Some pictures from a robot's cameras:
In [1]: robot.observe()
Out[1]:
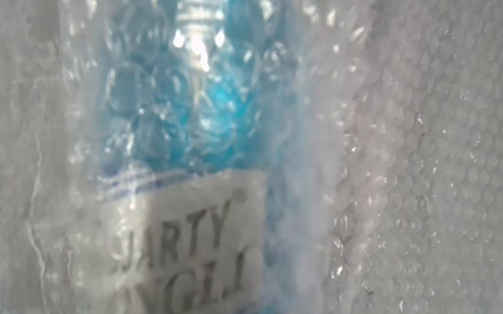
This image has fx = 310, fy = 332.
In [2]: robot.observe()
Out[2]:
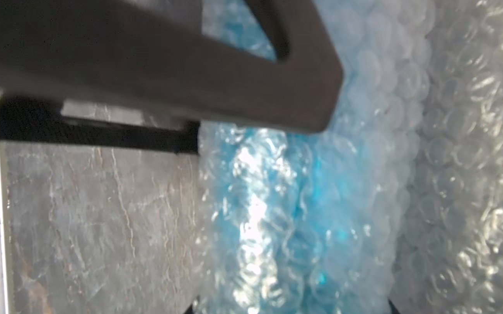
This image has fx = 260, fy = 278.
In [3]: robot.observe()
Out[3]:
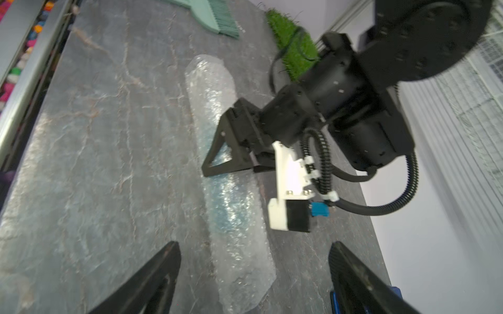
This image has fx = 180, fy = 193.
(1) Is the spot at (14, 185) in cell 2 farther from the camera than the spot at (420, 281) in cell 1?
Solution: Yep
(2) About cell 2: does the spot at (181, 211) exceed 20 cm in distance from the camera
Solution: Nope
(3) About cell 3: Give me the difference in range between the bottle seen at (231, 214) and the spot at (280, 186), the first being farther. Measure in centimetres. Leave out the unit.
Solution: 3.6
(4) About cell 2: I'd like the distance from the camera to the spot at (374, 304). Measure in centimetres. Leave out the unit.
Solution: 6.6
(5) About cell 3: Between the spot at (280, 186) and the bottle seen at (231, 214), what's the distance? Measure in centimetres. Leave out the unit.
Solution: 7.6
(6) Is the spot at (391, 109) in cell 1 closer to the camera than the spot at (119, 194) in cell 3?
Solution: Yep
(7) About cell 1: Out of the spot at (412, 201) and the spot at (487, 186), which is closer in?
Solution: spot at (412, 201)
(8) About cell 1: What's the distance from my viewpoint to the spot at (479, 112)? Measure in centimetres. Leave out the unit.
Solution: 18.6
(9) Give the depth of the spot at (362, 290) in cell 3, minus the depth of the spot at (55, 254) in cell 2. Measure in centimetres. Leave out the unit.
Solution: -12.1
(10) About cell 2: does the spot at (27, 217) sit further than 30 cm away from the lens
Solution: Nope
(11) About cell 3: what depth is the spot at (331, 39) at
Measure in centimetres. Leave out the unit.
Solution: 16.4
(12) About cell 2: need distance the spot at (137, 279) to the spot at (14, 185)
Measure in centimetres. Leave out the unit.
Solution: 11.4
